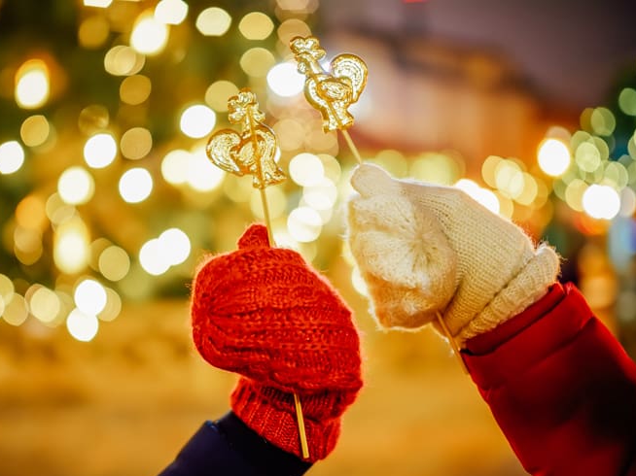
**What is the distance between the camera and the red knitted mitten at pixel x=278, y=341? Tell me briefly.**
23.0in or so.

**how about the white knitted mitten at pixel x=441, y=255, is it farther than 45in from the camera
True or false?**
False.

**What's the camera depth reading for the lollipop on wooden stick at pixel x=254, y=164? Tell me briefly.**
About 25.9in from the camera.

**Say the depth of the knitted mitten cuff at pixel x=284, y=418. Tell me briefly.**
About 23.7in from the camera.

**Find the depth of the spot at pixel x=334, y=313. Tell me briefly.**
Somewhere near 23.7in.

